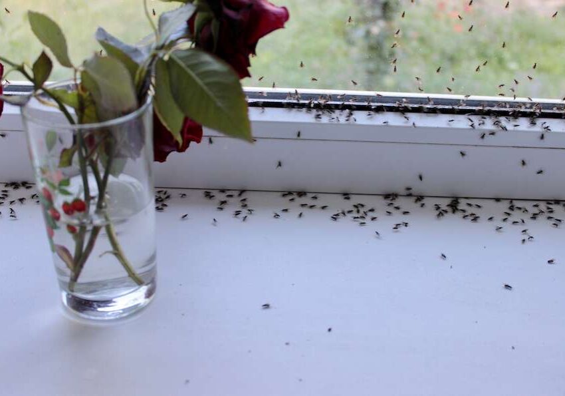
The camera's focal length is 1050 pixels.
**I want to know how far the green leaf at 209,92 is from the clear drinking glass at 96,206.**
12.1 cm

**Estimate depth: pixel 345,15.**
81.7 cm

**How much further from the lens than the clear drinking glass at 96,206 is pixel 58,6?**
15.3 cm

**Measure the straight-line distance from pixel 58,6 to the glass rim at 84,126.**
22.8 cm

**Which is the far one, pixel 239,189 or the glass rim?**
pixel 239,189

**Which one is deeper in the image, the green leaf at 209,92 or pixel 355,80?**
pixel 355,80

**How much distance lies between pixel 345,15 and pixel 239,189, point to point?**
16.1 cm

